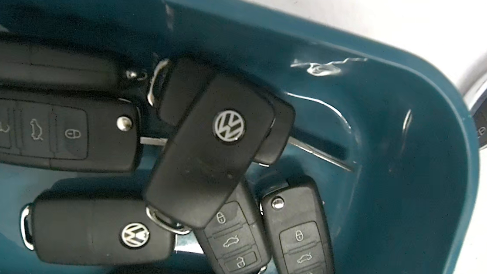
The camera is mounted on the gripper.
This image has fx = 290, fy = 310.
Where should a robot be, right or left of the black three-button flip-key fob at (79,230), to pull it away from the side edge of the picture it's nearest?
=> Right
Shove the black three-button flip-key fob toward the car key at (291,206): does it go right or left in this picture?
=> Right
